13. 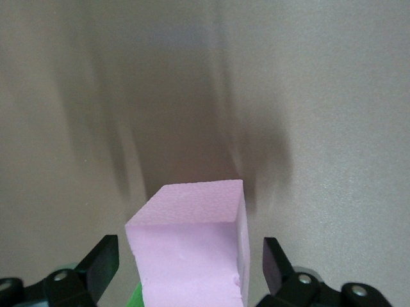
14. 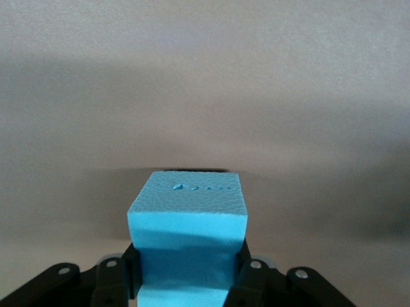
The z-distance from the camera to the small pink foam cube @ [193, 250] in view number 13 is 12.1 cm.
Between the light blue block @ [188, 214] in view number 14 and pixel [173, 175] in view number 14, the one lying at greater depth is pixel [173, 175] in view number 14.
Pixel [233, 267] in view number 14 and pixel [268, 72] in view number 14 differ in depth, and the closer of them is pixel [233, 267] in view number 14.
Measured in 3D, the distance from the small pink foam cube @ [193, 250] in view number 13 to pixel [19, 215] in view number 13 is 19.1 cm.
